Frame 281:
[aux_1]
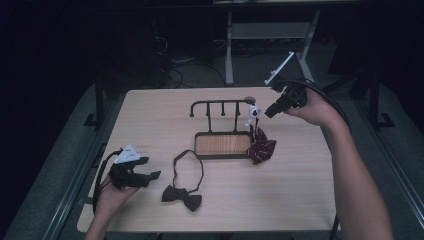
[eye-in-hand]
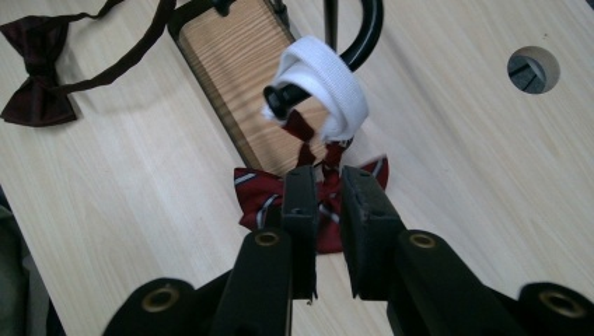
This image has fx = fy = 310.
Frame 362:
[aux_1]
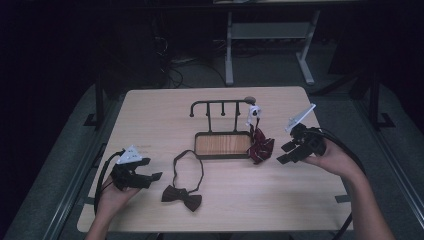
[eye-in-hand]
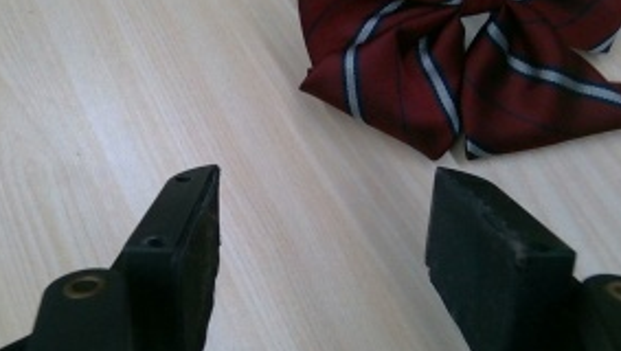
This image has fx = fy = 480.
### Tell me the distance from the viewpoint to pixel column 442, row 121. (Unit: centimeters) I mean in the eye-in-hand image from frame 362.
It's 19.2 centimetres away.

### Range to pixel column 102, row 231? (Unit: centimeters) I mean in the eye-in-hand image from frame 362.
Roughly 21.1 centimetres from the viewpoint.

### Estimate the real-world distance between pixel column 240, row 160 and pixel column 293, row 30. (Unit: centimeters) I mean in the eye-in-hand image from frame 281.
Roughly 14.6 centimetres.

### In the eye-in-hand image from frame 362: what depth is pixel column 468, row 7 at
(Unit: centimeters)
Looks like 17.6 centimetres.

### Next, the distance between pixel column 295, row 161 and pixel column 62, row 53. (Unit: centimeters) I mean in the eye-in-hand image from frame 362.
That's roughly 12.8 centimetres.

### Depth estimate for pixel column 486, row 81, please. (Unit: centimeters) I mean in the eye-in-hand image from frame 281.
30.0 centimetres or so.

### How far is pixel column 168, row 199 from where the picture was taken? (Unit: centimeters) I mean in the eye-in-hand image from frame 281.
Close to 29.8 centimetres.

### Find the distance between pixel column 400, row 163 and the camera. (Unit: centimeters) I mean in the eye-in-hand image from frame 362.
20.8 centimetres from the camera.

